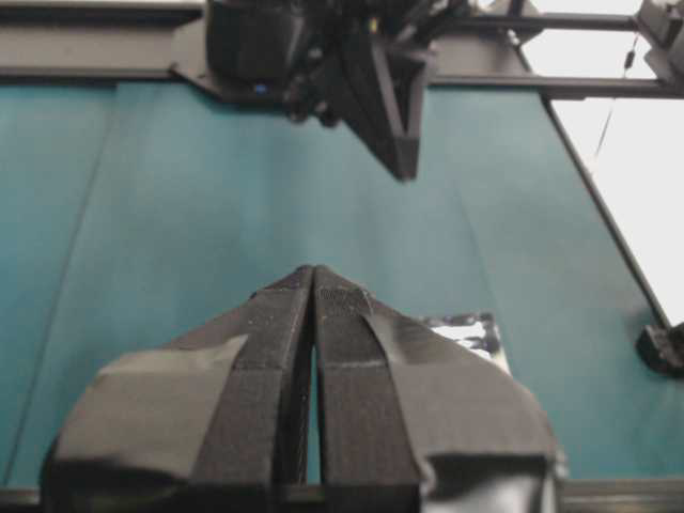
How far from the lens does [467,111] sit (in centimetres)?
73.9

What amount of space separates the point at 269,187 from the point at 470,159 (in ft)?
0.670

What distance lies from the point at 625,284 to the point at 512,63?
1.252ft

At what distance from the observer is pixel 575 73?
2.734 feet

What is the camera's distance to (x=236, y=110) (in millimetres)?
703

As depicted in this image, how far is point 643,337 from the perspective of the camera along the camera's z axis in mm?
502

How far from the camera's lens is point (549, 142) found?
70.7 centimetres

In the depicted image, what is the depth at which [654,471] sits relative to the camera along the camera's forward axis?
1.408ft

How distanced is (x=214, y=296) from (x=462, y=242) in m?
0.213

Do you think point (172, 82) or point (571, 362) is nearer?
point (571, 362)

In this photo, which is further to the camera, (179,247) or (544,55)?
(544,55)

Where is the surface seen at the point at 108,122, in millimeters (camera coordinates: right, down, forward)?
(-222, -130, 680)

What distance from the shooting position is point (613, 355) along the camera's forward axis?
499 millimetres

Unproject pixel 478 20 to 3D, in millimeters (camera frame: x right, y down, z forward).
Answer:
(198, -308, 905)

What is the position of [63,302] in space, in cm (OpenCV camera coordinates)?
(-19.5, 3.7, 49.7)

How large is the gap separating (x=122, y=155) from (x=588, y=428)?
460 millimetres

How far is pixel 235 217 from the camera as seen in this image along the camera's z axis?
1.906ft

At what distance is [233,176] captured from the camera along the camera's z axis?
0.622m

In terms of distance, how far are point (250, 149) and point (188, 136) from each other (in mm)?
64

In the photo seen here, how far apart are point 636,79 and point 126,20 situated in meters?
0.617
